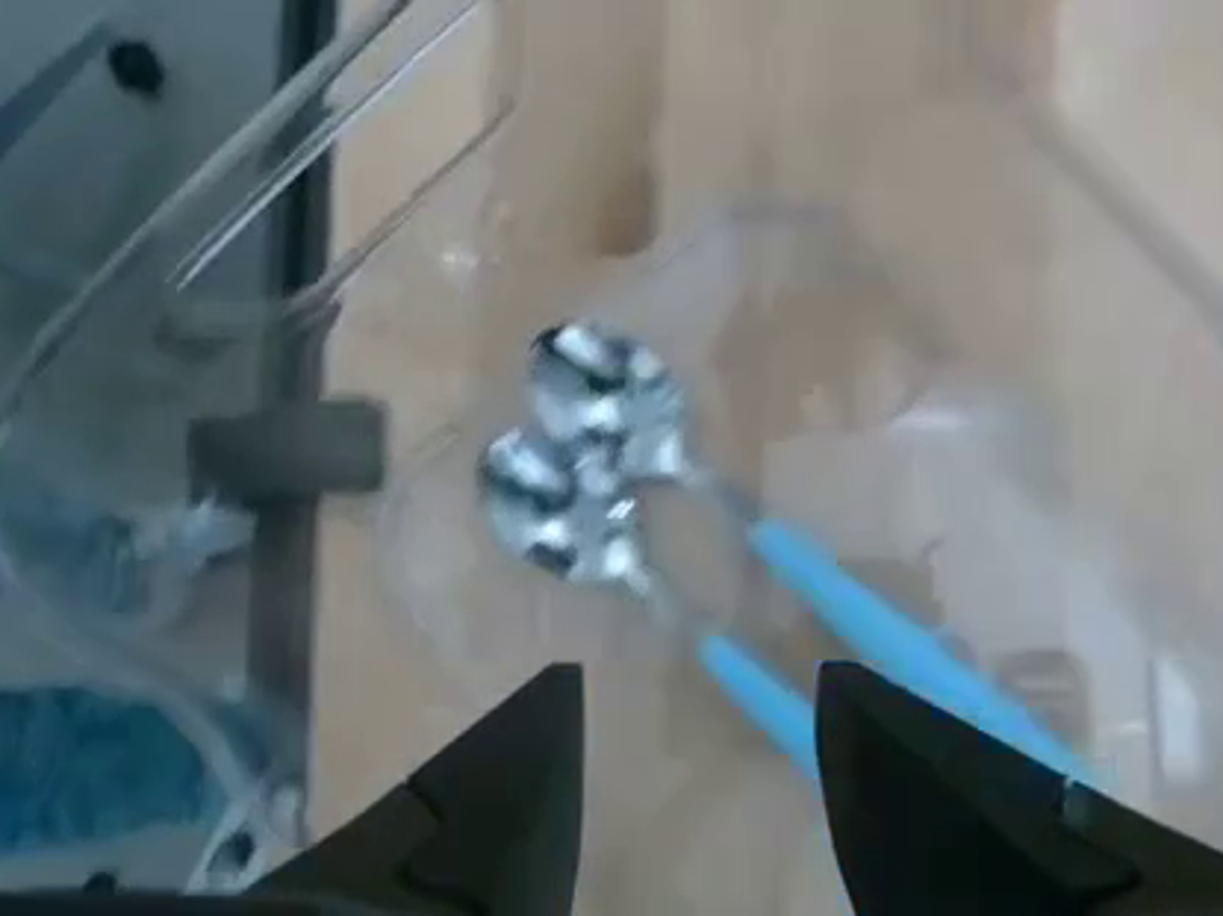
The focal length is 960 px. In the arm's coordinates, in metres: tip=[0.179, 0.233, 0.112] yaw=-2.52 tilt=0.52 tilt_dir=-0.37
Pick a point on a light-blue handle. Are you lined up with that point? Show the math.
Light-blue handle: pixel (879, 631)
Spot straight below the gripper: (804, 650)
Gap right in the image ≈ 0.018 m
Gap up in the image ≈ 0.005 m
Image right, in the arm's axes = (cos(yaw), sin(yaw)) = (cos(-2.52), sin(-2.52)) = (-0.813, -0.582)
Image up, in the arm's axes = (-sin(yaw), cos(yaw)) = (0.582, -0.813)
Move = gap right * image right + gap up * image up = 0.018 * (-0.813, -0.582) + 0.005 * (0.582, -0.813) = (-0.012, -0.015) m
New position = tip + move = (0.179, 0.233) + (-0.012, -0.015) = (0.167, 0.218) m
Distance to move = sqrt((-0.012)^2 + (-0.015)^2) = 0.019 m
Lined up (within 0.02 m)? 0.019 < 0.02, so yes
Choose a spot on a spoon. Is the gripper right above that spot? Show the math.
Spoon: pixel (564, 528)
Spot straight below the gripper: (804, 650)
Gap right in the image ≈ -0.056 m
Gap up in the image ≈ 0.029 m
Image right, in the arm's axes = (cos(yaw), sin(yaw)) = (cos(-2.52), sin(-2.52)) = (-0.813, -0.582)
Image up, in the arm's axes = (-sin(yaw), cos(yaw)) = (0.582, -0.813)
Move = gap right * image right + gap up * image up = -0.056 * (-0.813, -0.582) + 0.029 * (0.582, -0.813) = (0.062, 0.009) m
New position = tip + move = (0.179, 0.233) + (0.062, 0.009) = (0.241, 0.242) m
Distance to move = sqrt(0.062^2 + 0.009^2) = 0.063 m
Lined up (within 0.02 m)? 0.063 >= 0.02, so no
